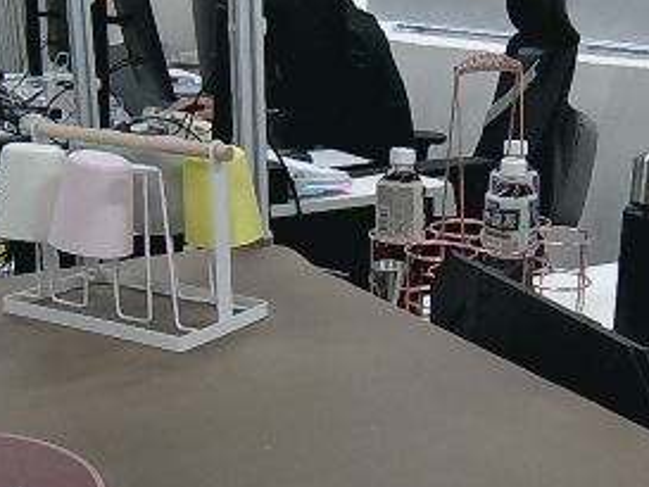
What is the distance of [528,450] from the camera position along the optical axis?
2.550ft

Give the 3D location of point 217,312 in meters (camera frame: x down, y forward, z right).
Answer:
(0.068, 1.085, -0.104)

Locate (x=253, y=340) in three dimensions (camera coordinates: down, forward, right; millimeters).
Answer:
(90, 1019, -65)

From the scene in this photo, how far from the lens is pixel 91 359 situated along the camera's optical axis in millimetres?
976

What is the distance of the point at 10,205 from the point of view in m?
1.059

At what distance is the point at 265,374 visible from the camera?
937 millimetres

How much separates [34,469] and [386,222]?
80.8 centimetres

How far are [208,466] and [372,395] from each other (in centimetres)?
17.3

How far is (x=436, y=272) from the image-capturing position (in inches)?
46.12

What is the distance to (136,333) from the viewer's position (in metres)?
1.024

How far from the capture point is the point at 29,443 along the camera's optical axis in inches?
22.90

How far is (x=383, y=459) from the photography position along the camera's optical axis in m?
0.766

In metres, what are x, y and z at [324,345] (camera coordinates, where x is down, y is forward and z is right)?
(0.093, 1.002, 0.000)

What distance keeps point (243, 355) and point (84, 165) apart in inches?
8.60

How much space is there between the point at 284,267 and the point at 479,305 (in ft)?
0.883

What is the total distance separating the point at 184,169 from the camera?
1.034m

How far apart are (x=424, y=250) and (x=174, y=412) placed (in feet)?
1.781
